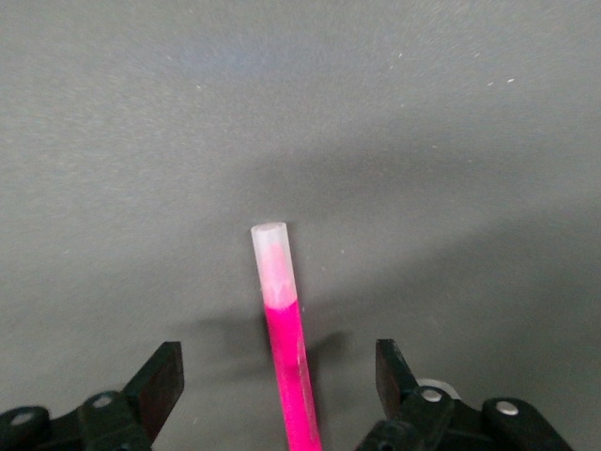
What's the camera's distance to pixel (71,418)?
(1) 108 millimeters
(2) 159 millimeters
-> 1
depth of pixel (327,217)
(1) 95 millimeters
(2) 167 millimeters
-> 2
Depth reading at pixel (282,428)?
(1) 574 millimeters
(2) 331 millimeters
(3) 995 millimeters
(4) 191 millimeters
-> 4
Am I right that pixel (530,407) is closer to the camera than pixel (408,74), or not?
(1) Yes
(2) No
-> 1
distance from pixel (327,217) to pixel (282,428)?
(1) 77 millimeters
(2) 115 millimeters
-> 2
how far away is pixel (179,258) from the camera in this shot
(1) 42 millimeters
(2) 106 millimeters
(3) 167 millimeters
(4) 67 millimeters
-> 3
